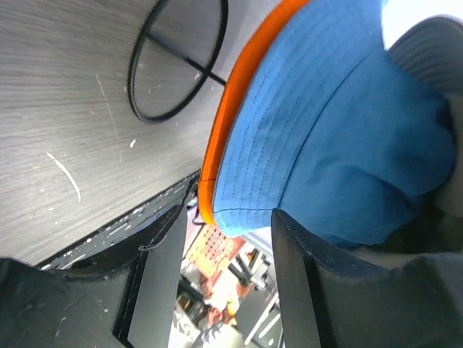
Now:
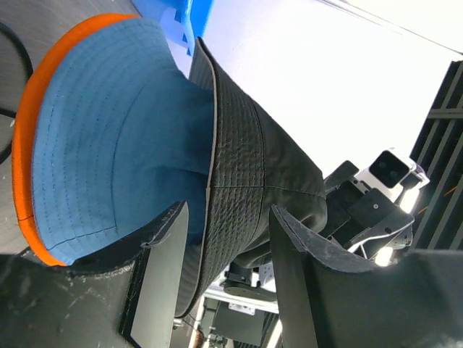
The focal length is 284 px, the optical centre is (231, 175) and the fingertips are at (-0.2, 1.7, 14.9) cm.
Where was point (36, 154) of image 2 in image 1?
[237, 123]
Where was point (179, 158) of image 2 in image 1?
[375, 162]
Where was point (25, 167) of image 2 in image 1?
[223, 133]
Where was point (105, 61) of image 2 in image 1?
[324, 32]
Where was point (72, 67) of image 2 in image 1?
[292, 35]
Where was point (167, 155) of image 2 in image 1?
[363, 156]
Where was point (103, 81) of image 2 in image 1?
[317, 55]
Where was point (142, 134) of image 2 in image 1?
[341, 125]
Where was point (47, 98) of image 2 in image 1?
[262, 67]
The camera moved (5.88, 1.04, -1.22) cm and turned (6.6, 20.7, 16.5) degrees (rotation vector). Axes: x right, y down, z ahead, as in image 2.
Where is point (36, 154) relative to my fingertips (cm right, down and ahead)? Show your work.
In image 1: (237, 123)
Lens distortion: small
Corrected for the turn = (237, 123) rotated by (-6.6, -20.7, -16.5) degrees = (121, 170)
Shift in x = 121 - 36 = 85 px
Pixels from centre = 121 - 231 = -110 px
Depth = (focal length × move right - pixels from centre × move ahead) / shift = (284 × 5.88 - (-110) × (-1.22)) / 85 = (1669.92 - 134.2) / 85 = 1535.72 / 85 = 18.1 cm
Right of the camera ≈ -12.6 cm
Down from the camera ≈ -1.4 cm
Offset = (right, down, depth) - fingertips = (-12.6, -1.4, 18.1) - (-0.2, 1.7, 14.9) = (-12.4, -3.1, 3.2) cm
Between the fingers? no
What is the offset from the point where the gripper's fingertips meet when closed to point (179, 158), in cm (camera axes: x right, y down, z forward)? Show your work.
In image 1: (375, 162)
Lens distortion: small
Corrected for the turn = (375, 162) rotated by (-6.6, -20.7, -16.5) degrees = (259, 172)
Shift in x = 259 - 179 = 80 px
Pixels from centre = 259 - 231 = 28 px
Depth = (focal length × move right - pixels from centre × move ahead) / shift = (284 × 5.88 - 28 × (-1.22)) / 80 = (1669.92 - (-34.16)) / 80 = 1704.08 / 80 = 21.3 cm
Right of the camera = (x - centre x) × depth / focal length = (179 - 231) × 21.3 / 284 = -3.9 cm
Down from the camera = (y - centre y) × depth / focal length = (158 - 175) × 21.3 / 284 = -1.3 cm
Offset = (right, down, depth) - fingertips = (-3.9, -1.3, 21.3) - (-0.2, 1.7, 14.9) = (-3.7, -3.0, 6.4) cm
Between the fingers? no
